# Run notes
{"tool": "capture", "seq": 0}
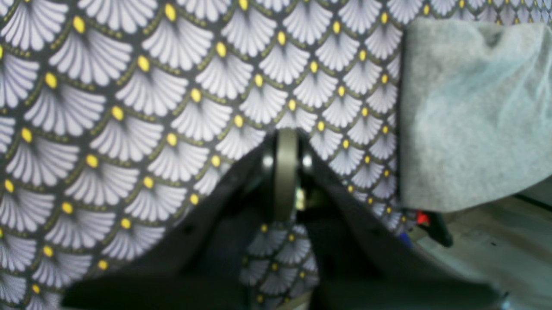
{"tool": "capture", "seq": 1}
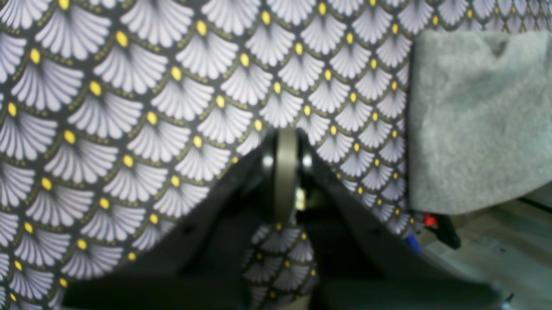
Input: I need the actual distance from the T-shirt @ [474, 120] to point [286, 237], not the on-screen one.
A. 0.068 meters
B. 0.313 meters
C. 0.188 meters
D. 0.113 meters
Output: C
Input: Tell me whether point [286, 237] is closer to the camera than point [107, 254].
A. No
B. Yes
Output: A
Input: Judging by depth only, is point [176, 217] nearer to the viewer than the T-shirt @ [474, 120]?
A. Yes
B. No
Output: A
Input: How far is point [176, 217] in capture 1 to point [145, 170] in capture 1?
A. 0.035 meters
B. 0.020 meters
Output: A
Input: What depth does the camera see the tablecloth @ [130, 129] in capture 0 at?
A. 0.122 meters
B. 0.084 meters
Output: A
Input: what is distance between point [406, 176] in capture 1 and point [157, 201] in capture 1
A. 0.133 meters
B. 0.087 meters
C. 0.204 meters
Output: C
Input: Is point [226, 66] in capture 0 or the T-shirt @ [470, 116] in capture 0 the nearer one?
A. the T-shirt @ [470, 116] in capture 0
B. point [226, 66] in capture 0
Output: B
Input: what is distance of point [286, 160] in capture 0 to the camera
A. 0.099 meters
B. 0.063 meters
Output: A
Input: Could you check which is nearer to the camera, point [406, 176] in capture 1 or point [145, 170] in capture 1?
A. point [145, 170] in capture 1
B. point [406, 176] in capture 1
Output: A
